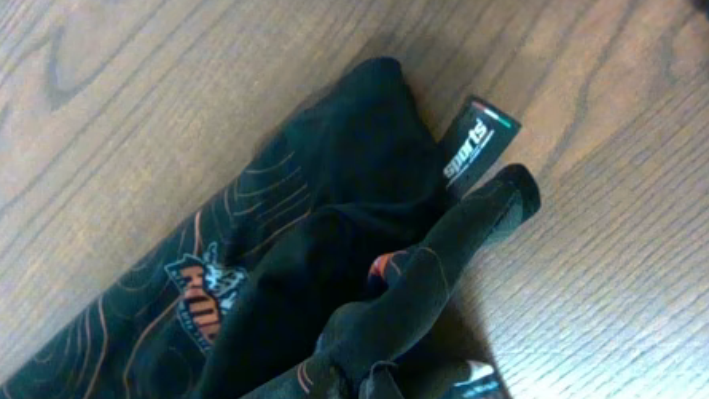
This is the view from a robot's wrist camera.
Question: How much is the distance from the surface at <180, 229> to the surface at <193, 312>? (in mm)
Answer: approx. 52 millimetres

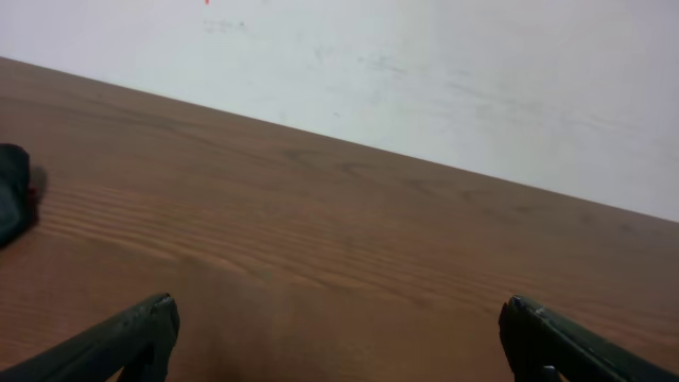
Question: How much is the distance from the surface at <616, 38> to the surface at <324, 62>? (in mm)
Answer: approx. 466 millimetres

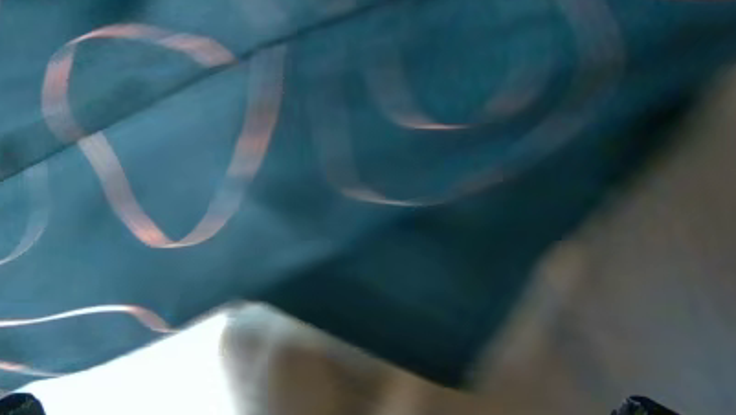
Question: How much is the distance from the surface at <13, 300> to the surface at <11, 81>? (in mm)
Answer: approx. 48 millimetres

